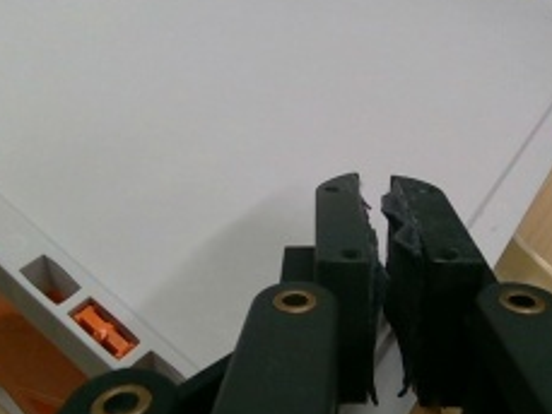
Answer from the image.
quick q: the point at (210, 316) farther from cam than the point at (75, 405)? yes
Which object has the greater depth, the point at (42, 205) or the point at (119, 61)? the point at (119, 61)
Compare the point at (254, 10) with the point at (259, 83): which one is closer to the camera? the point at (259, 83)
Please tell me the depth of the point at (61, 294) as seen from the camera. about 9.7 cm
